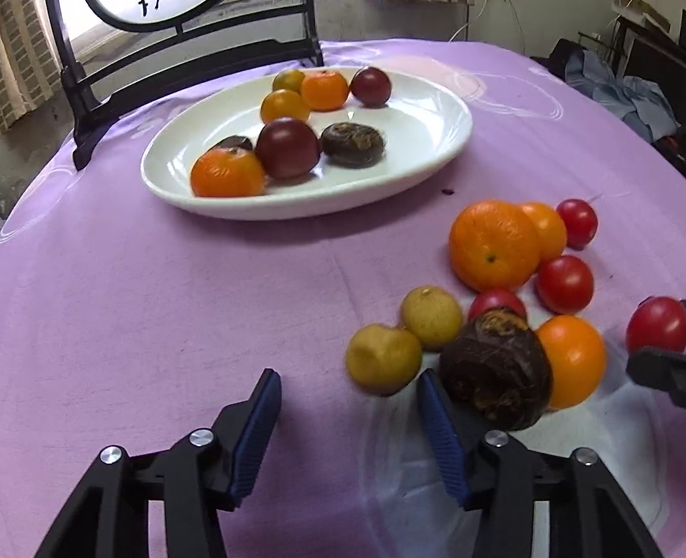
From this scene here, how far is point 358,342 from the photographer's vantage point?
0.375 feet

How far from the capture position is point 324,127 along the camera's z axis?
0.824ft

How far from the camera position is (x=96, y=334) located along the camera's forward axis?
141 mm

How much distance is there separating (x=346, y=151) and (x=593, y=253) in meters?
0.174

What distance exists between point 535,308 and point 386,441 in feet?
0.318

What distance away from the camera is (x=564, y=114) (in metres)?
0.283

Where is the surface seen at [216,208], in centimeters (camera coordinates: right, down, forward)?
(-6.1, -3.5, 14.5)

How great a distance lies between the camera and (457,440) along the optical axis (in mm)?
73

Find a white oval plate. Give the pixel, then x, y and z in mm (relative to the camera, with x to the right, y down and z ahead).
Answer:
[420,128], at (63, -126, 239)

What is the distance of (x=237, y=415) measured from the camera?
8.7cm

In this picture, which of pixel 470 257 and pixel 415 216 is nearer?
pixel 470 257

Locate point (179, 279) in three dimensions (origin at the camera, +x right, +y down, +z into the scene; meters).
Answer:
(-0.090, -0.001, 0.161)

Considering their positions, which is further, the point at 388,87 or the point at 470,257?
the point at 388,87

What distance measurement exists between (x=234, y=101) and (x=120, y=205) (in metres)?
0.154

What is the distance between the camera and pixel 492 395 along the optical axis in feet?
0.289

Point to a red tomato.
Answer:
[656, 323]

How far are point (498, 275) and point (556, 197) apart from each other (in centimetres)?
13.0

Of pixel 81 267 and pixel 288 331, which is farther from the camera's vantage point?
pixel 81 267

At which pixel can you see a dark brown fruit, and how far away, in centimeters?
(496, 368), 8.6 centimeters

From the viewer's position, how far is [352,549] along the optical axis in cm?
8.2
